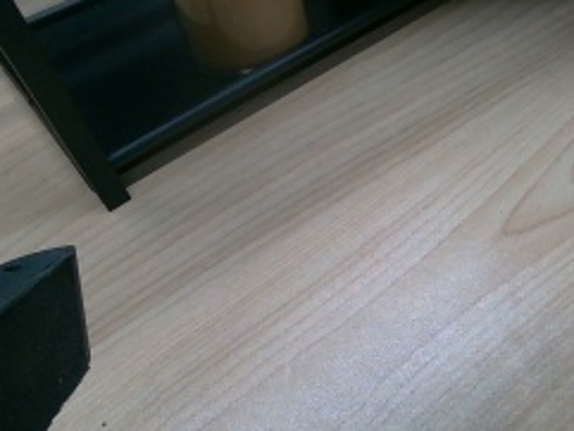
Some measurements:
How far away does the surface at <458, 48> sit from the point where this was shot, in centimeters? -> Around 20.7 cm.
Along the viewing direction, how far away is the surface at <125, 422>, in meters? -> I'd estimate 0.115 m.
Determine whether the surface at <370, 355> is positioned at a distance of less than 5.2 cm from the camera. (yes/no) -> no
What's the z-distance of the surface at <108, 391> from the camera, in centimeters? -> The depth is 12.2 cm.
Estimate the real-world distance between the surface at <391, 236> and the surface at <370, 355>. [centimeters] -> It comes to 3.7 cm.
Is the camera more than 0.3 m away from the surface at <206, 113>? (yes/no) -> no
